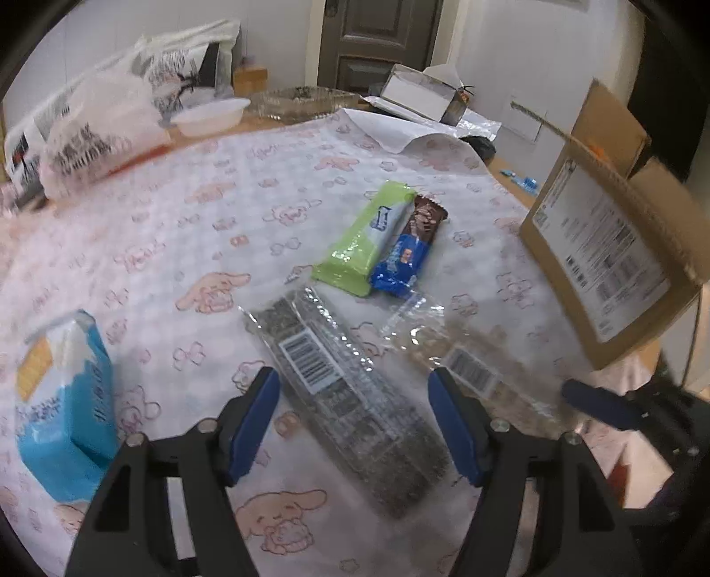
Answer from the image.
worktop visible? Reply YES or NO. YES
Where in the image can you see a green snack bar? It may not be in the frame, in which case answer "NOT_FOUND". 366,240
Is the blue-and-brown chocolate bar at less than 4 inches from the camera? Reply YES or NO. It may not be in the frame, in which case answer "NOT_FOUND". NO
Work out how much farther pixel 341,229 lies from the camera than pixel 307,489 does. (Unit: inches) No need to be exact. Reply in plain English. My estimate is 4 inches.
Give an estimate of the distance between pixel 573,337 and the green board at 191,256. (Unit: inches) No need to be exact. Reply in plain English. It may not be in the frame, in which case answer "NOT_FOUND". NOT_FOUND
